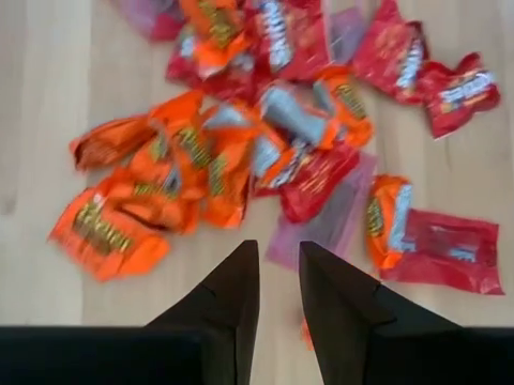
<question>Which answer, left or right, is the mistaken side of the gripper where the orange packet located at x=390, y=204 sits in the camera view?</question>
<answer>Left.</answer>
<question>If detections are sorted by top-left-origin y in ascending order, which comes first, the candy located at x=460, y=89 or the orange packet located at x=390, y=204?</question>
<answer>The candy.</answer>
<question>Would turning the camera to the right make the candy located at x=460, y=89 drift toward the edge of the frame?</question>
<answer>No.</answer>
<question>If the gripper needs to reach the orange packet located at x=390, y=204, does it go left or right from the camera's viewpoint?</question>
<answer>Right.</answer>
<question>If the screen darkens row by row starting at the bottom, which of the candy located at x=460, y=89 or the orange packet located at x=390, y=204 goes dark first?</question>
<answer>The orange packet.</answer>
